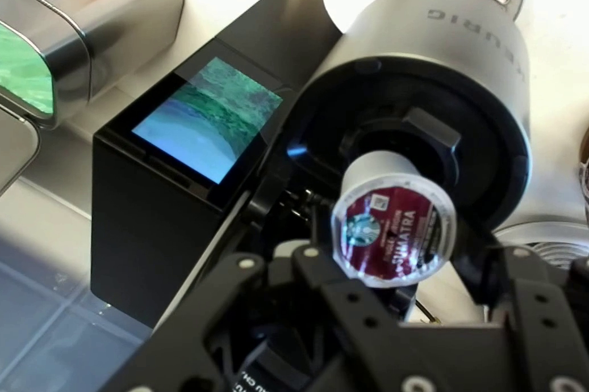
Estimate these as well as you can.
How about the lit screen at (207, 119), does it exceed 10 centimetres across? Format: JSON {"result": false}
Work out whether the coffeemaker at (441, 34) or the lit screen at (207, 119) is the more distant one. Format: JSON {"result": "lit screen"}
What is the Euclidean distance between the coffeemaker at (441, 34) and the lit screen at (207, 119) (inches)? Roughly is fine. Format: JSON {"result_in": 6}
